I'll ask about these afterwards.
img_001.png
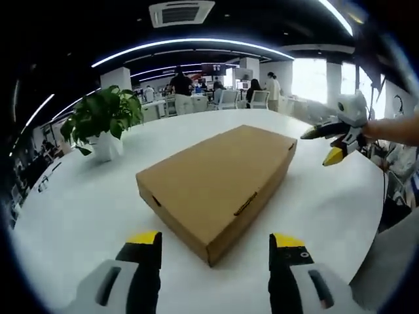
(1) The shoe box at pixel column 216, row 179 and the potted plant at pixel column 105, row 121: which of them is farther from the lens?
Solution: The potted plant.
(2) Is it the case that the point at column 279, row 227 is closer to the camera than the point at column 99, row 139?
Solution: Yes.
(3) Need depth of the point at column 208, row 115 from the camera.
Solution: ~898 millimetres.
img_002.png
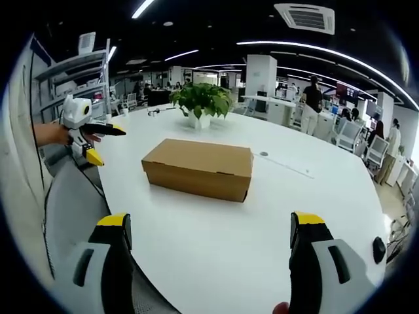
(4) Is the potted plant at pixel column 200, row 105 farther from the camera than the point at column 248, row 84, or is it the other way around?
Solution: The point at column 248, row 84.
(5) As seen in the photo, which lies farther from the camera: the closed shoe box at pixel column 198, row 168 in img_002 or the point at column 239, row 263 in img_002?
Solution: The closed shoe box at pixel column 198, row 168 in img_002.
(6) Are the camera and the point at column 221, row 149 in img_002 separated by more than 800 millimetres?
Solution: No.
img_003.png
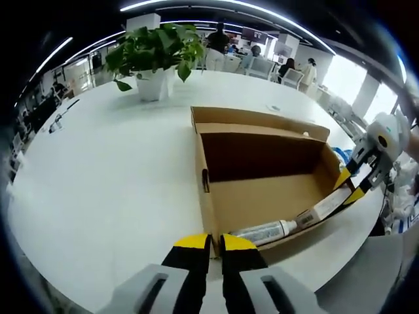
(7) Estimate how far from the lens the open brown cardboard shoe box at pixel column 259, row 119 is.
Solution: ~347 millimetres.
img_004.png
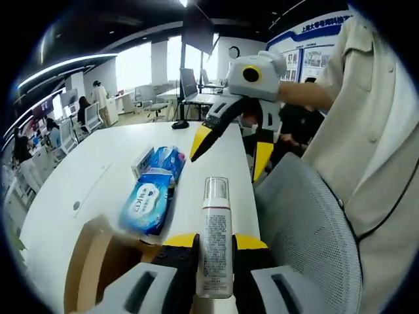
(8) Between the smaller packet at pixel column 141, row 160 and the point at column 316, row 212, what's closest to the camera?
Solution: The point at column 316, row 212.
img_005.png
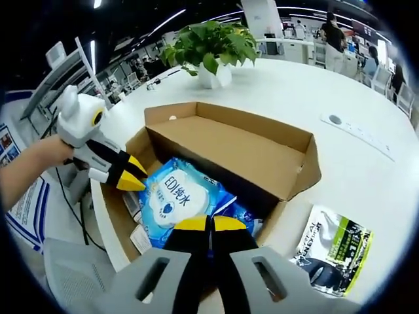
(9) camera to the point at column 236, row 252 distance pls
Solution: ~57 millimetres.
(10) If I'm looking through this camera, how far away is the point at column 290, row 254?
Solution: ~127 millimetres.
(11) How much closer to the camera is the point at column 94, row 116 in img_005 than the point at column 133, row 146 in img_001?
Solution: 389 millimetres.
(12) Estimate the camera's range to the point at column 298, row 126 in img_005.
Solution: ~269 millimetres.
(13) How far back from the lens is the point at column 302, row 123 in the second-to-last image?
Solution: ~873 millimetres.
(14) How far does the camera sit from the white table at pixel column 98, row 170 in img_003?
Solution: ~221 millimetres.
